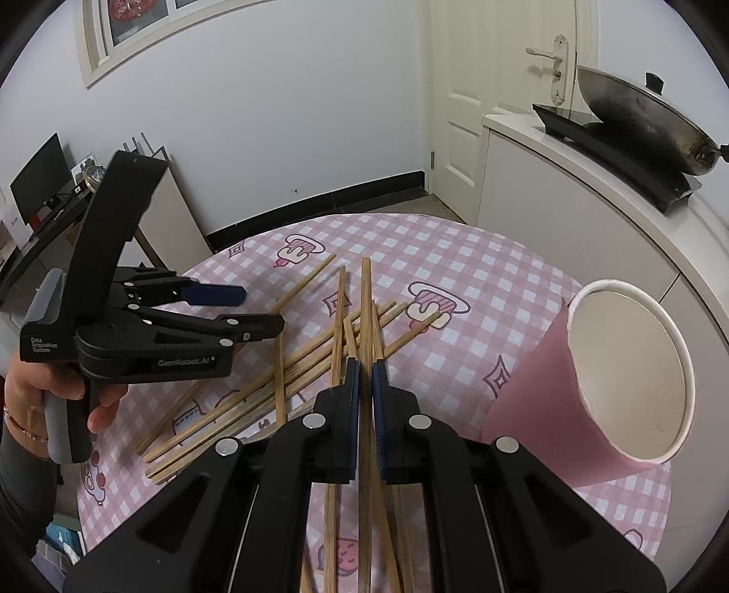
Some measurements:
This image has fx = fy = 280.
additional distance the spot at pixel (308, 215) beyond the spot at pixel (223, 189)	28.8cm
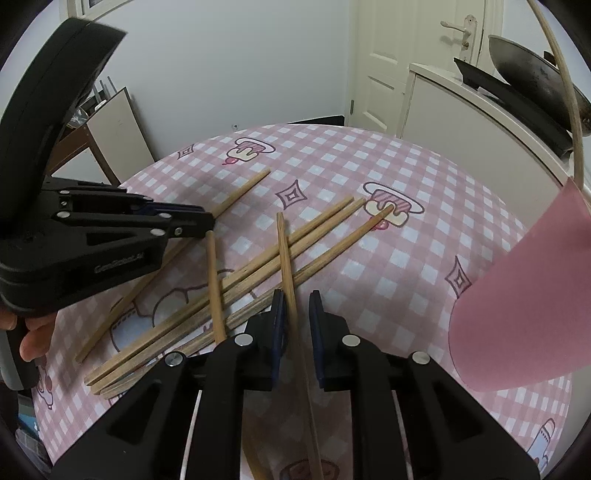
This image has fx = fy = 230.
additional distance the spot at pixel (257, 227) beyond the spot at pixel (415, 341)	5.3cm
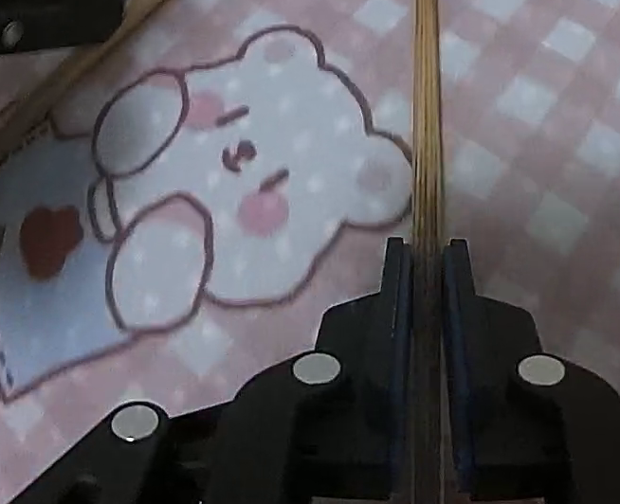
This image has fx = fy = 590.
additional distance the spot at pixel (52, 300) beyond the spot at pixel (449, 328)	4.4cm
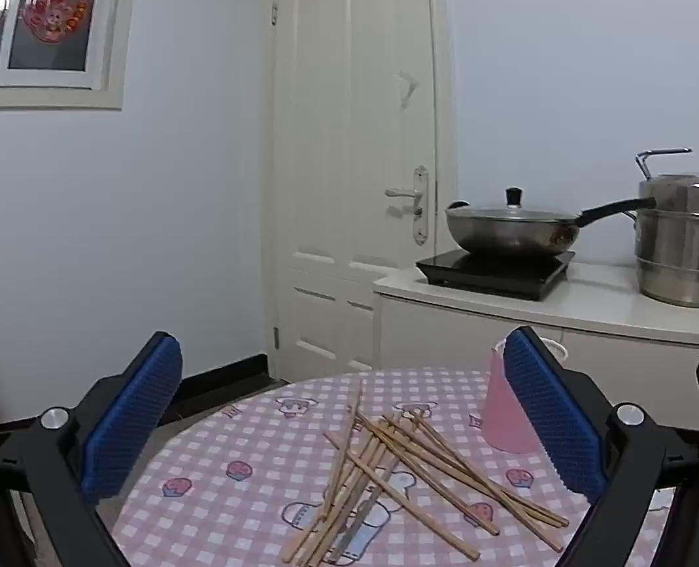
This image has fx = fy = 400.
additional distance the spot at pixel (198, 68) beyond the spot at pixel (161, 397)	134.7cm
